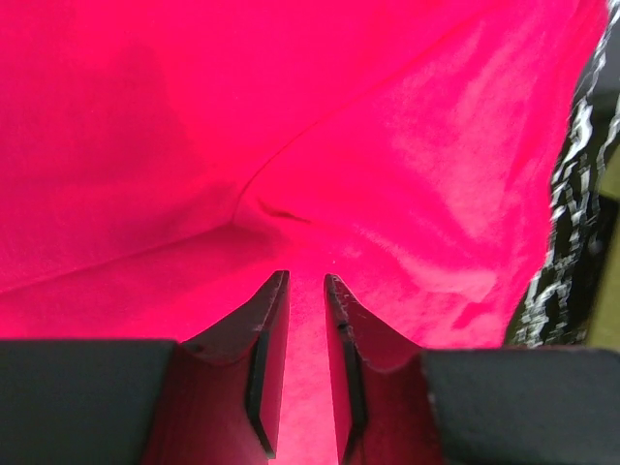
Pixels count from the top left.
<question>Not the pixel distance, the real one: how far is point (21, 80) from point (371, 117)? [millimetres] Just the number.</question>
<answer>120</answer>
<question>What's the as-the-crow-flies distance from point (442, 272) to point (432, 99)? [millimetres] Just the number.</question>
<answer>93</answer>
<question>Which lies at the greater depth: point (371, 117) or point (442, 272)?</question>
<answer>point (442, 272)</answer>
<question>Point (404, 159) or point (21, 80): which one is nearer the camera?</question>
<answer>point (21, 80)</answer>
